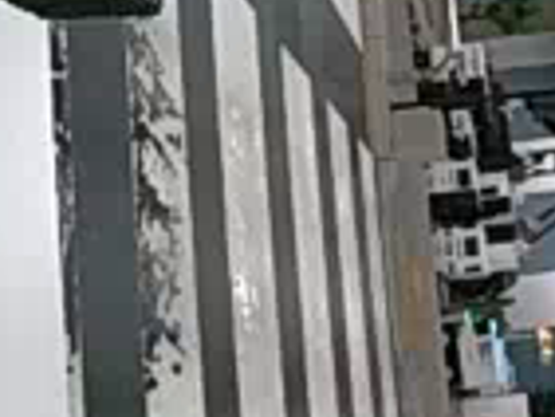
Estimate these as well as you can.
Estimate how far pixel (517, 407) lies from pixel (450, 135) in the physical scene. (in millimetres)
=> 3925 mm or so.
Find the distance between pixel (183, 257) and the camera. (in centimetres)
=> I'd say 282.5 cm.
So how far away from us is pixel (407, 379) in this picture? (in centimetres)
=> Depth: 663.4 cm.
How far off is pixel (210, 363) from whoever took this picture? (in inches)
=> Roughly 115.9 in from the viewpoint.
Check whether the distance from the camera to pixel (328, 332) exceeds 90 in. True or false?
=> True
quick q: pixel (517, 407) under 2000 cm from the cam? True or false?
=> True
